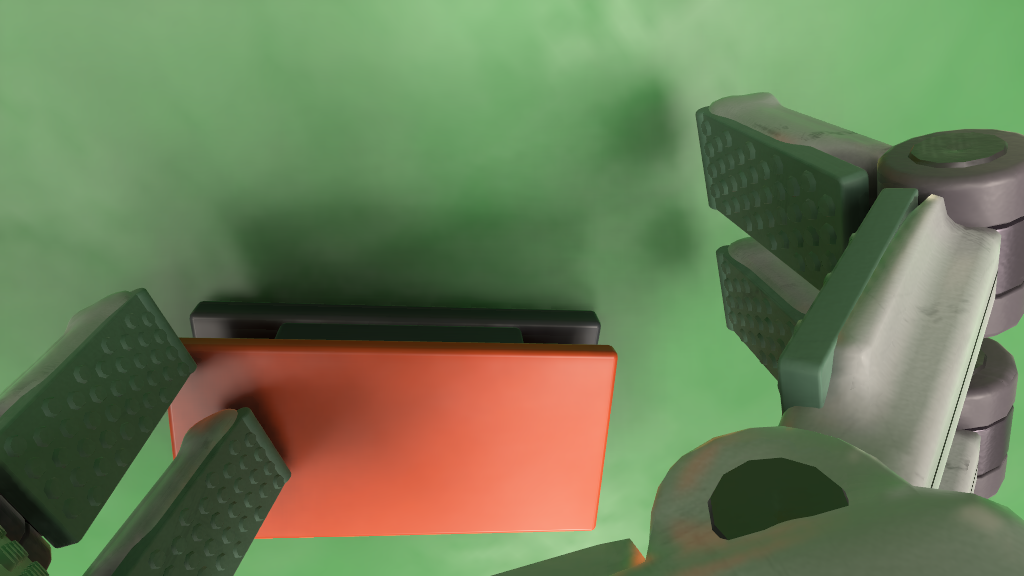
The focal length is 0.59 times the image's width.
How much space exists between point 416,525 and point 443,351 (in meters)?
0.05

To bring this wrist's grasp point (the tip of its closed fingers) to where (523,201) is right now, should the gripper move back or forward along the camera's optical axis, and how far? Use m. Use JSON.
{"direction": "forward", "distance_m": 0.018}

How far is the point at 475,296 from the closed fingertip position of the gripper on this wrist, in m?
0.03

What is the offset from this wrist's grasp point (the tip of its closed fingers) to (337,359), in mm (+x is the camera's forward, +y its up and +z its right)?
(5, -11, -26)

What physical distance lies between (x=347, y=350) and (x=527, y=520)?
0.06m

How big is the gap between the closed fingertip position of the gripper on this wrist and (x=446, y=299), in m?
0.03

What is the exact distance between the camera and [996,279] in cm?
6.7

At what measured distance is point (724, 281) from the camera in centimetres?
12.8

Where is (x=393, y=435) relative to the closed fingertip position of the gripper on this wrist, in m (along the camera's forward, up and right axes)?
(0.012, -0.030, -0.016)

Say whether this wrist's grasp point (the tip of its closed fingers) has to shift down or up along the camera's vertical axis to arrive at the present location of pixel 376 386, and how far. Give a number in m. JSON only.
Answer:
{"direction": "down", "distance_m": 0.018}

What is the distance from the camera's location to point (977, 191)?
2.55 inches

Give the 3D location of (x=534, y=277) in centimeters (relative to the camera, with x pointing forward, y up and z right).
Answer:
(15.6, 0.3, 0.6)

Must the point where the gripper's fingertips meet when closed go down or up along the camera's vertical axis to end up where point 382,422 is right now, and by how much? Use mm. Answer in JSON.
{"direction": "down", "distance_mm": 26}

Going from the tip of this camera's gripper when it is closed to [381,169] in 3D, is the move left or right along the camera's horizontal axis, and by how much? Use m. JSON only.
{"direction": "left", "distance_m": 0.018}

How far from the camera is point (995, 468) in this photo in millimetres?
85

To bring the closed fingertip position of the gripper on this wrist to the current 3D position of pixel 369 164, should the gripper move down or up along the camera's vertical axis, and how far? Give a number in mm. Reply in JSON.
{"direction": "up", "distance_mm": 32}

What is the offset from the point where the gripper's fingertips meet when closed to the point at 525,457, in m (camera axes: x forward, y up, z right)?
(0.018, -0.036, 0.015)

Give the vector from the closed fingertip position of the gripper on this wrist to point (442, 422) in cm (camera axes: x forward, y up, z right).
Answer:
(1.2, -2.7, -0.4)

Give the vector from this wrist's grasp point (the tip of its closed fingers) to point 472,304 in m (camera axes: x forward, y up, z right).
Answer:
(0.029, 0.000, 0.001)

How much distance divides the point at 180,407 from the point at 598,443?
0.311 ft
